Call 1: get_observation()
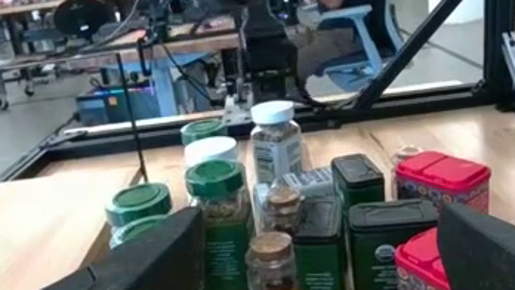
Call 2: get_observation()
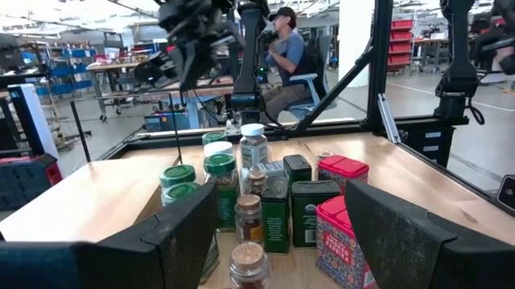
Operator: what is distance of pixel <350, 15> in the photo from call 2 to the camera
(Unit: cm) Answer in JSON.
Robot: {"value_cm": 379.9}
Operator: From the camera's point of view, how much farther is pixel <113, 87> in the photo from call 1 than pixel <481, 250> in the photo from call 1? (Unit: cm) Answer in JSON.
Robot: {"value_cm": 256.3}
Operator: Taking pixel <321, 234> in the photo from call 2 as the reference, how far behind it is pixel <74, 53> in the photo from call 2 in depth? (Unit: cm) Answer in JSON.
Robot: {"value_cm": 345.5}
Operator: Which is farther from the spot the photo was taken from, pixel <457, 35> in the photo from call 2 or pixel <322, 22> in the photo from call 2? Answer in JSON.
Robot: {"value": "pixel <322, 22> in the photo from call 2"}
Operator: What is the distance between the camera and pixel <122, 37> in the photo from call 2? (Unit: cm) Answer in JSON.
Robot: {"value_cm": 376.2}
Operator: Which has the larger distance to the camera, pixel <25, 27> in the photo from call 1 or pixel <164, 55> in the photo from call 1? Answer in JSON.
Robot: {"value": "pixel <25, 27> in the photo from call 1"}
